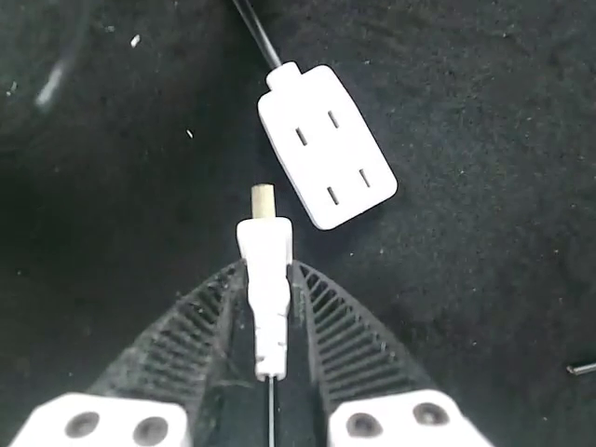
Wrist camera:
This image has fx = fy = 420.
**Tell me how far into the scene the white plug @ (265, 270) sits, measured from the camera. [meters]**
Looks like 0.122 meters.

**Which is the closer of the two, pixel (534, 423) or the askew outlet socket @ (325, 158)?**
The askew outlet socket @ (325, 158) is nearer the lens.

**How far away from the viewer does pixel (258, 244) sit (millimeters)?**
123 millimeters.

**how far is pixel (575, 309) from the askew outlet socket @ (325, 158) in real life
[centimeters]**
11.2 centimeters or so.

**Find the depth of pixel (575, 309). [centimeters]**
The camera is 15.9 centimeters from pixel (575, 309).

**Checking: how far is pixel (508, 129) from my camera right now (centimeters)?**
It's about 15.6 centimeters away.

